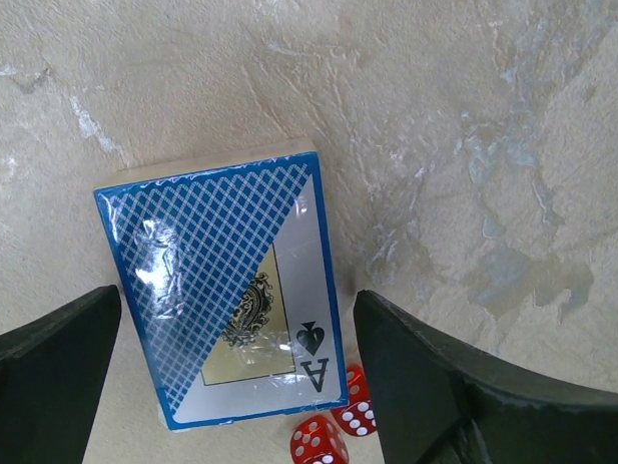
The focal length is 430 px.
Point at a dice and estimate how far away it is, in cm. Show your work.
Position in the image: (325, 441)
Opposite edges: (291, 439), (342, 439)
Span in the image = 342 - 291 = 51 px
Actual span ≈ 2.0 cm
Distance from the camera = focal length × actual span / span in the image = 430 × 2.0 / 51 = 16.9 cm
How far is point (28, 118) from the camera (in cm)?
13.5
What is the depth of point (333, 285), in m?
0.134
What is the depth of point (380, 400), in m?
0.116
